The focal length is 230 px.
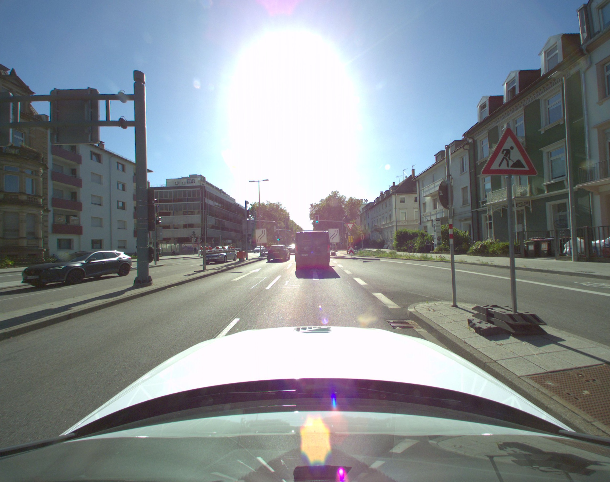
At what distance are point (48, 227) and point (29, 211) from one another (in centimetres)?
372

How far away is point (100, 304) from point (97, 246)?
32.5 metres

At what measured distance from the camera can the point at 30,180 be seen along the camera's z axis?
22032 mm

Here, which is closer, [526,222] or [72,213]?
[526,222]

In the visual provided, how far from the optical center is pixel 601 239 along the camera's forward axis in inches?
414

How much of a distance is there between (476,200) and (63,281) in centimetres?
3169

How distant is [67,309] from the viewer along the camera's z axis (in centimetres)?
506

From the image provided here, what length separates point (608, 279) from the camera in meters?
6.86

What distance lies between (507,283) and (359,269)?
6234 mm

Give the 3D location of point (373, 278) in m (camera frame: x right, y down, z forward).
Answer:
(2.68, 1.59, 9.54)

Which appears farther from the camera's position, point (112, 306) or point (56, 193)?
point (56, 193)

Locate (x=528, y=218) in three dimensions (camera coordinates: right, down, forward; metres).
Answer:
(17.14, -1.60, 17.81)

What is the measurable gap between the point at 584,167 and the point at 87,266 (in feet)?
91.0

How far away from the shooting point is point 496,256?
48.8 ft

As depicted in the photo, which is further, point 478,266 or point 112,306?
point 478,266

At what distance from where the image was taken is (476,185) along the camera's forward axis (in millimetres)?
23281

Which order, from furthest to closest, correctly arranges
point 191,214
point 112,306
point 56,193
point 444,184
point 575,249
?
point 191,214 > point 56,193 > point 575,249 > point 112,306 > point 444,184

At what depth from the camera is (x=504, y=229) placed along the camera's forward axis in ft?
66.1

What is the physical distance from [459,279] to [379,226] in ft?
163

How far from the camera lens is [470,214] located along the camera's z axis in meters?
24.5

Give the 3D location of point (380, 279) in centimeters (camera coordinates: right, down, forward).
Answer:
(284, 155, 909)

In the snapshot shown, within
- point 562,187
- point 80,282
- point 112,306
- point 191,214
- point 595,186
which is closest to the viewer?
point 112,306

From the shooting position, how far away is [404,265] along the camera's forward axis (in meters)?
13.2
